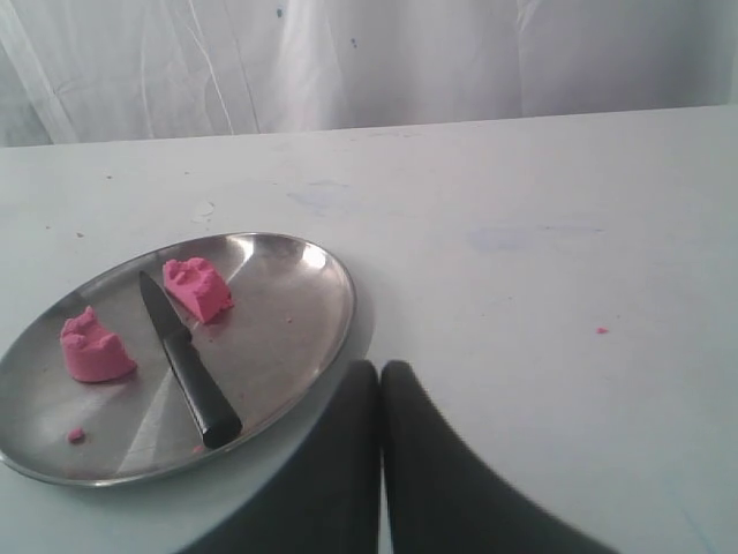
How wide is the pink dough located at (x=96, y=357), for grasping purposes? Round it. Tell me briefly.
It's about 0.04 m across.
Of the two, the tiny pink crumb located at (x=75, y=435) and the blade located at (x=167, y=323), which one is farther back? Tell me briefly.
The blade is the farther one.
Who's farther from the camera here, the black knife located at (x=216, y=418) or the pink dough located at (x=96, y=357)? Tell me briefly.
the pink dough
